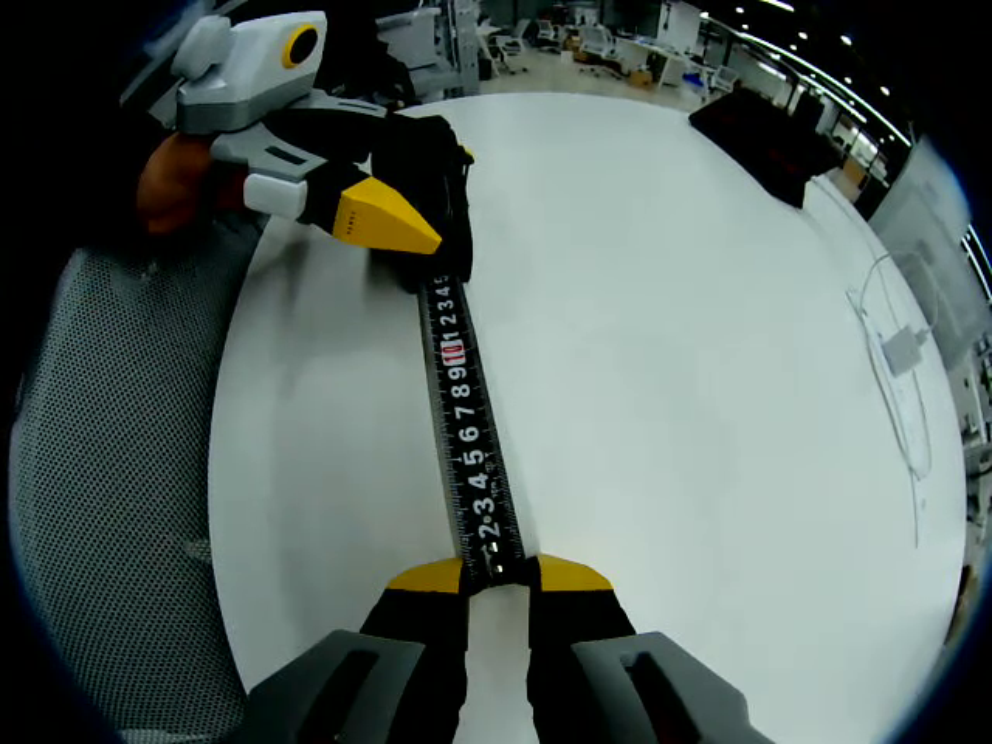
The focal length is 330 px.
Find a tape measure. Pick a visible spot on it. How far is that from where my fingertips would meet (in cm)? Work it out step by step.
Where the fingertips would meet: pixel (507, 544), depth ≈ 12.5 cm
Tape measure: pixel (473, 471), depth ≈ 11.6 cm
Ahead = object depth − fingertip depth = 11.6 − 12.5 = -0.9 cm
Right of the fingertips ≈ -1.3 cm
Down from the fingertips ≈ -3.4 cm
Total distance = √(ahead² + right² + down²) = √((-0.9)² + (-1.3)² + (-3.4)²) = 3.7 cm
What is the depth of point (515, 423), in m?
0.145
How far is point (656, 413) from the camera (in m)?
0.144
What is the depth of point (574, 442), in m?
0.141
